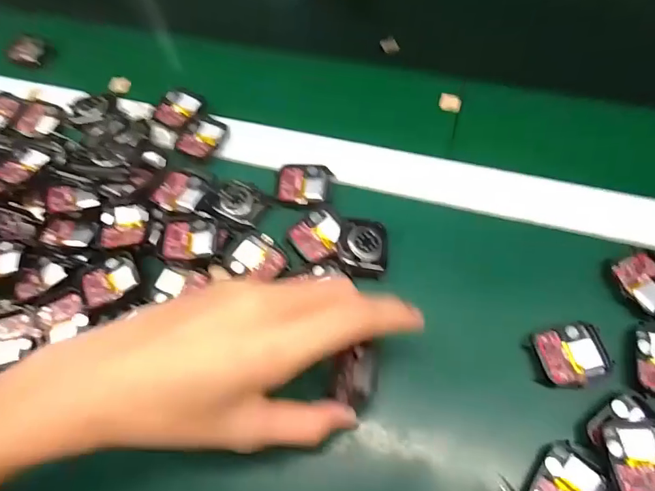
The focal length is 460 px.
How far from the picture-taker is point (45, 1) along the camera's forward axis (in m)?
1.160

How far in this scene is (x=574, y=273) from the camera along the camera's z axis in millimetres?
334

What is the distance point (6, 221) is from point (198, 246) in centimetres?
15.7

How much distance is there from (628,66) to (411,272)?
0.585 meters

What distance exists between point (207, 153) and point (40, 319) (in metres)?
0.176

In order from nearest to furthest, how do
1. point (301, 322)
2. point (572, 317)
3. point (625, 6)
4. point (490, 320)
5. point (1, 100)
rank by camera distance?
point (301, 322)
point (572, 317)
point (490, 320)
point (1, 100)
point (625, 6)

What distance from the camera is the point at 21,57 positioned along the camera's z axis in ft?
1.504

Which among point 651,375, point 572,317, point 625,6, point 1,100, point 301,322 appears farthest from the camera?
point 625,6

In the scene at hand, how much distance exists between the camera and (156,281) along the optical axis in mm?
334

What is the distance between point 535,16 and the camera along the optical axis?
0.754 metres

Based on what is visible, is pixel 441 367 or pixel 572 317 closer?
pixel 572 317

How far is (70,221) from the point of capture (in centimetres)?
35.3

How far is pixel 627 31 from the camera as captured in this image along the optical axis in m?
0.692

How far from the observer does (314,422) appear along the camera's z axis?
0.802ft

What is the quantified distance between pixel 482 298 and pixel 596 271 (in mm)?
90

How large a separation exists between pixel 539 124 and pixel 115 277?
0.783 metres

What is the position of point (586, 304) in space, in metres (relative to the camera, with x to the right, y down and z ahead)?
(0.184, 0.042, 0.324)

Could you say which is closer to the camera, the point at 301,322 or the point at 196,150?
the point at 301,322

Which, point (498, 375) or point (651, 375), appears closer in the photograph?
point (651, 375)

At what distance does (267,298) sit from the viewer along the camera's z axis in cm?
22.2

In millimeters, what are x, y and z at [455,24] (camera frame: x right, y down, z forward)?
(250, -433, 898)

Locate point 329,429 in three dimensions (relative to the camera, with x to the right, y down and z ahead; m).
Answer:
(0.001, 0.101, 0.251)

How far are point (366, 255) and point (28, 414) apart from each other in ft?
0.701
